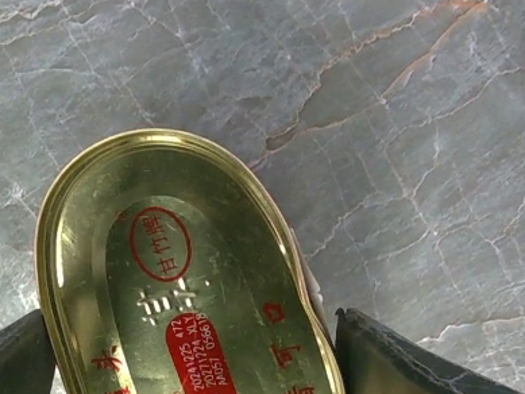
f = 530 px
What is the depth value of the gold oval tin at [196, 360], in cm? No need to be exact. It's roughly 14cm from the lens.
